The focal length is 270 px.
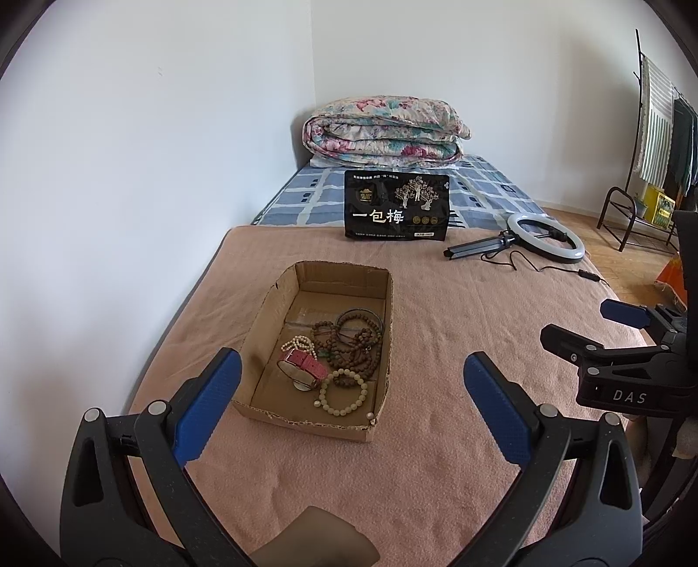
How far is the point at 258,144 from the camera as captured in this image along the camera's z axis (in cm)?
74.3

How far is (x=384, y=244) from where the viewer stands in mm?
586

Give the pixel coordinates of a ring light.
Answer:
(545, 238)

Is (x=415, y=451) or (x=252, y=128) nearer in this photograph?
(x=415, y=451)

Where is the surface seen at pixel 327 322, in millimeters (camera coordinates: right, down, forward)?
(-34, 71, 397)

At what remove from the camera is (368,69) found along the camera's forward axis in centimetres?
121.2

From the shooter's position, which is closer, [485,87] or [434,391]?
[434,391]

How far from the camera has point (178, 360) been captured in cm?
34.3

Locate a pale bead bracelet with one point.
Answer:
(343,391)

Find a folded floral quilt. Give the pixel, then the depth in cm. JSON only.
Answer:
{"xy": [384, 131], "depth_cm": 103.8}

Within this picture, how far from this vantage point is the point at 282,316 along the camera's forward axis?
408mm

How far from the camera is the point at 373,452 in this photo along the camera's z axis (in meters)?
0.254

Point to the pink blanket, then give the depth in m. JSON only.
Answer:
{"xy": [436, 349], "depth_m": 0.364}

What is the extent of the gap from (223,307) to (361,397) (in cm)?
29.0

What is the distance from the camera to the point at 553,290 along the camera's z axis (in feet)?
1.459

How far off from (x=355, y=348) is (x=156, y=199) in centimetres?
41.5

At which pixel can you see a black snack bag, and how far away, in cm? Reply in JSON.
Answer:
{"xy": [397, 205], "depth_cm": 56.6}

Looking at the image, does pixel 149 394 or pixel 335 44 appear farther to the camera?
pixel 335 44

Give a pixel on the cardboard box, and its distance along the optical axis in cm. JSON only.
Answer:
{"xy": [279, 301], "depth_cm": 40.7}

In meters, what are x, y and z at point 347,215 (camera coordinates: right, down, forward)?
(-0.006, -0.127, 0.568)

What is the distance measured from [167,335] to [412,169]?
1099 mm

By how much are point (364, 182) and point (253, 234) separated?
0.292 m

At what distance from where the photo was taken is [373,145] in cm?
107.3
